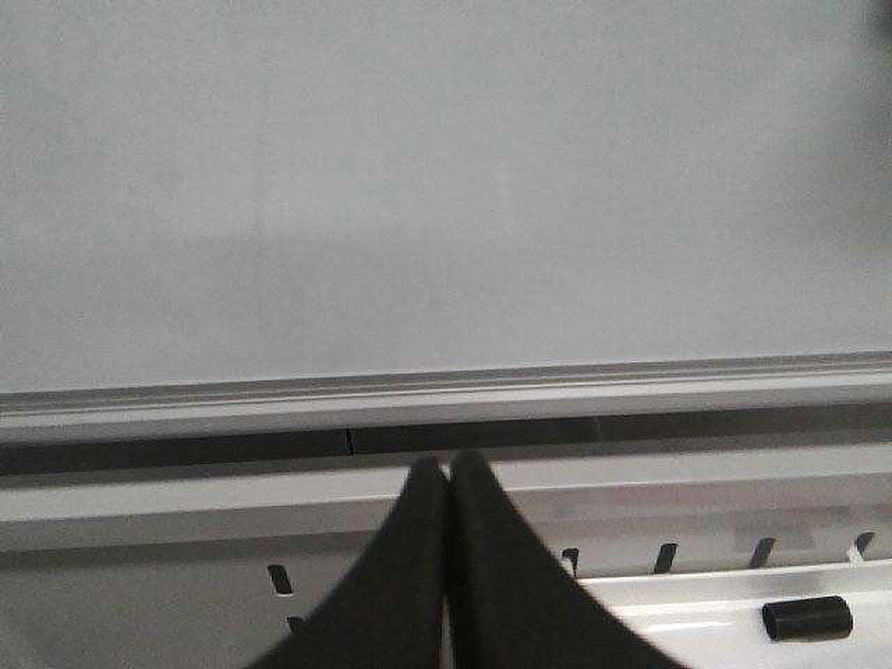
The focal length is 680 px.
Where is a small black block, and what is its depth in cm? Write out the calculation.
Location: (804, 618)
Edges: (763, 624), (852, 616)
Size in the image = √((852 − 763)² + (624 − 616)²) = 89 px
Physical size ≈ 3.3 cm
Distance = focal length × physical size / size in the image = 680 × 3.3 / 89 = 25.2 cm
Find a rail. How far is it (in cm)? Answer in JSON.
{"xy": [418, 392], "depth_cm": 23.4}
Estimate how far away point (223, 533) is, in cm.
25.2
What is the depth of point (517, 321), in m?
0.257
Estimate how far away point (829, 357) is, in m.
0.241
